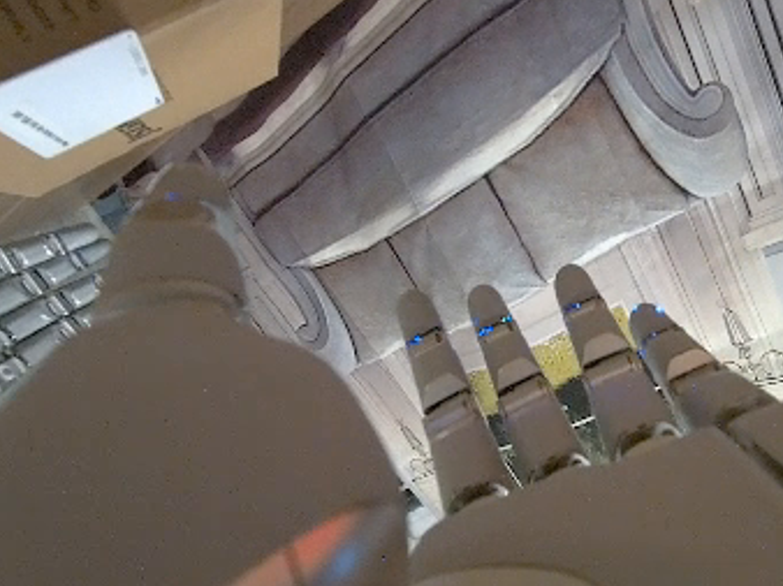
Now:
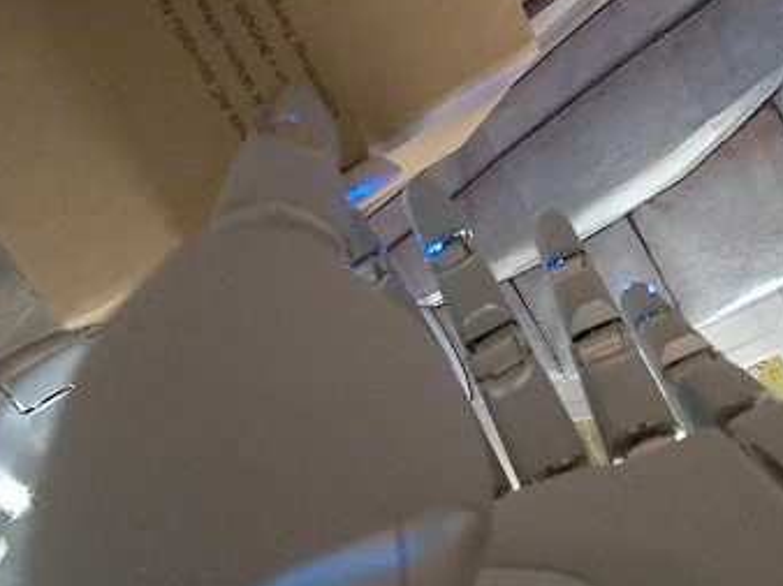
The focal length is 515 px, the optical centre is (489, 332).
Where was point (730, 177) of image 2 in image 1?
[571, 143]
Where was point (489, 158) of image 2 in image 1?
[360, 119]
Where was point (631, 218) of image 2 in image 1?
[489, 179]
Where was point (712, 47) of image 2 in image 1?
[549, 23]
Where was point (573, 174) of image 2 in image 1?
[436, 136]
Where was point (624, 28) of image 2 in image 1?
[474, 1]
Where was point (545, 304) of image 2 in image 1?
[420, 263]
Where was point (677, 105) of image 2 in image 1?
[523, 75]
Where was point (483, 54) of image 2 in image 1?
out of view
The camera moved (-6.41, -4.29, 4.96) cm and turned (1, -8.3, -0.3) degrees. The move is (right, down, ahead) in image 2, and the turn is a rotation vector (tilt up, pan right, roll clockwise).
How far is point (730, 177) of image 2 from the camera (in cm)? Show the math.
Match in image 1: (571, 143)
Lens distortion: small, but non-square pixels can throw off triangulation
Depth: about 51.8 cm
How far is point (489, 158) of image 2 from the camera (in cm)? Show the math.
Match in image 1: (360, 119)
Lens distortion: small, but non-square pixels can throw off triangulation
Depth: about 60.9 cm
